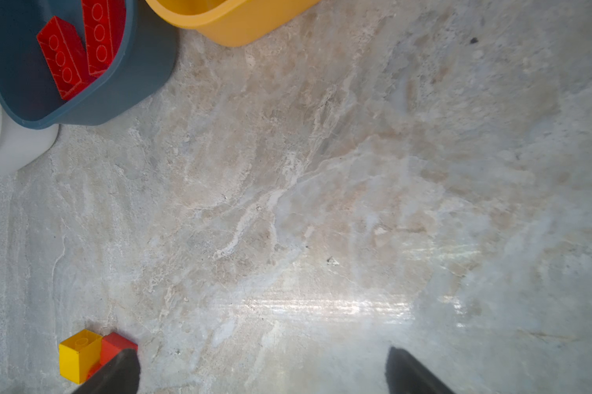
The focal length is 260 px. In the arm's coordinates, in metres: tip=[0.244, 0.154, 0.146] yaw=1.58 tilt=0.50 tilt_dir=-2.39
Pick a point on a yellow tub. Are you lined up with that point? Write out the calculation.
Yellow tub: pixel (234, 9)
Spot straight below the gripper: (318, 260)
Offset right in the picture ≈ -0.040 m
Offset up in the picture ≈ 0.152 m
Picture right, in the arm's axes = (cos(yaw), sin(yaw)) = (cos(1.58), sin(1.58)) = (-0.009, 1.000)
Picture up, in the arm's axes = (-sin(yaw), cos(yaw)) = (-1.000, -0.009)
Move = offset right * picture right + offset up * picture up = -0.040 * (-0.009, 1.000) + 0.152 * (-1.000, -0.009) = (-0.152, -0.041) m
Goal = tip + move = (0.244, 0.154) + (-0.152, -0.041) = (0.092, 0.113) m
Distance to move = sqrt((-0.152)^2 + (-0.041)^2) = 0.157 m
Lined up (within 0.02 m)? 0.157 >= 0.02, so no
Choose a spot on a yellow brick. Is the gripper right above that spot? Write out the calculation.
Yellow brick: pixel (82, 346)
Spot straight below the gripper: (318, 260)
Offset right in the picture ≈ -0.260 m
Offset up in the picture ≈ -0.114 m
Picture right, in the arm's axes = (cos(yaw), sin(yaw)) = (cos(1.58), sin(1.58)) = (-0.009, 1.000)
Picture up, in the arm's axes = (-sin(yaw), cos(yaw)) = (-1.000, -0.009)
Move = offset right * picture right + offset up * picture up = -0.260 * (-0.009, 1.000) + (-0.114) * (-1.000, -0.009) = (0.116, -0.259) m
Goal = tip + move = (0.244, 0.154) + (0.116, -0.259) = (0.360, -0.105) m
Distance to move = sqrt(0.116^2 + (-0.259)^2) = 0.284 m
Lined up (within 0.02 m)? 0.284 >= 0.02, so no
